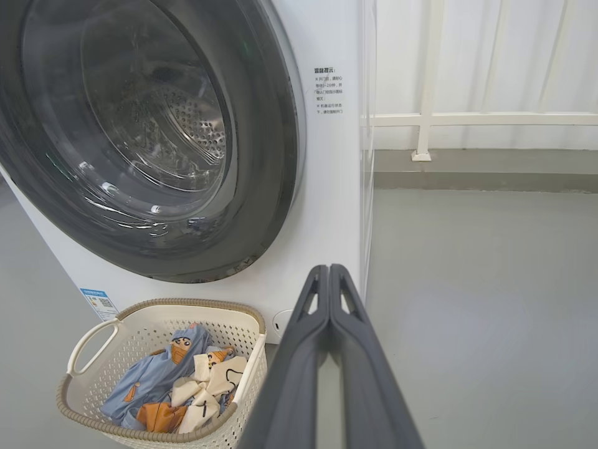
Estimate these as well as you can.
depth of the spot at <19, 73>
No need to be exact.

Approximately 39 cm.

depth of the railing located at <543, 118>
No need to be exact.

Approximately 94 cm.

depth of the spot at <511, 224>
No need to be exact.

Approximately 86 cm.

depth of the spot at <589, 211>
No need to be exact.

Approximately 86 cm.

depth of the spot at <73, 95>
No need to be exact.

Approximately 44 cm.

